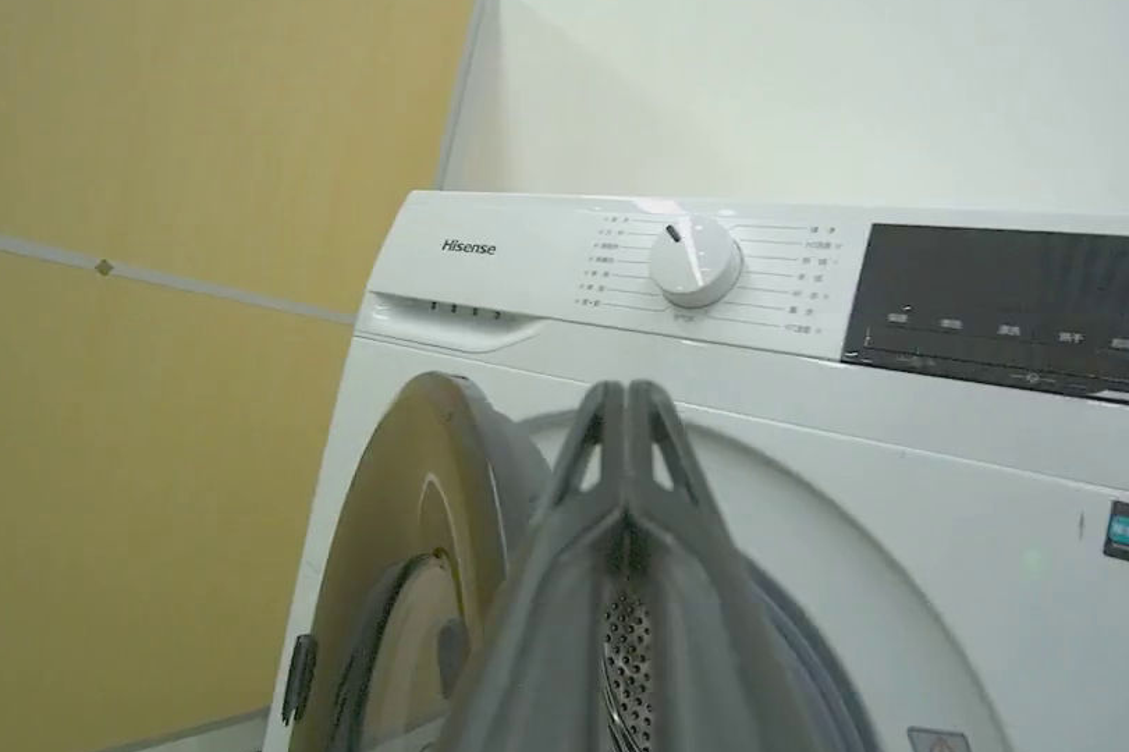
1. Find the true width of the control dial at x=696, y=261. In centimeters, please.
6.2
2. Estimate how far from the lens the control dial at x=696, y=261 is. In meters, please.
0.443
